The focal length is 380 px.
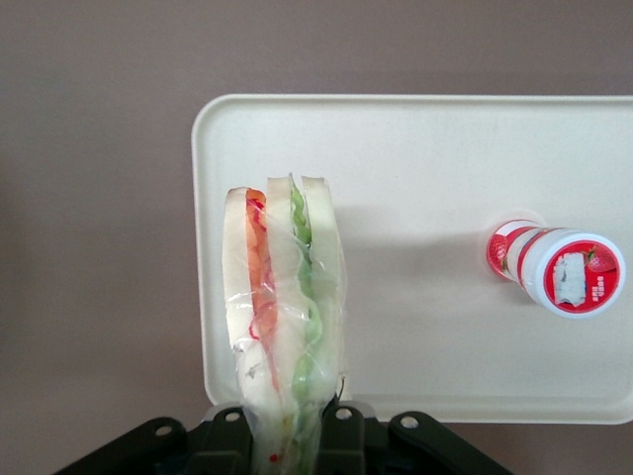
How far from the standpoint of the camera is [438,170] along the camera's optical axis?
298mm

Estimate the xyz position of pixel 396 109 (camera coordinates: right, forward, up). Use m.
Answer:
(0.058, 0.291, 0.102)

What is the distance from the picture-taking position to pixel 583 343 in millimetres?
321

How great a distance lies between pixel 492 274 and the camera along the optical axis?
311 millimetres

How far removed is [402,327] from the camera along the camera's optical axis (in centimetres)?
32.1

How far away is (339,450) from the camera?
91 millimetres

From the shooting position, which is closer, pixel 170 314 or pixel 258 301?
pixel 258 301

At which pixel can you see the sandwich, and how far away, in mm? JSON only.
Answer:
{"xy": [285, 297], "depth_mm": 127}

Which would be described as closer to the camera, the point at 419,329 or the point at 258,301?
the point at 258,301

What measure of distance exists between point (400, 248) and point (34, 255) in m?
0.303

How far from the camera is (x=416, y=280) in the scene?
31.4 cm

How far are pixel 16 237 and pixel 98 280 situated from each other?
74 millimetres

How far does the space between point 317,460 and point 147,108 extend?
0.956 ft

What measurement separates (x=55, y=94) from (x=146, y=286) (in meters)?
0.165

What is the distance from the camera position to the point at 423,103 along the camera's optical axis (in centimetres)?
29.0

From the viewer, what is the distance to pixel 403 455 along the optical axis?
10.0cm

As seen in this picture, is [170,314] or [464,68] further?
[170,314]

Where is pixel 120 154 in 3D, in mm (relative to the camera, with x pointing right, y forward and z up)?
(-158, 302, 70)
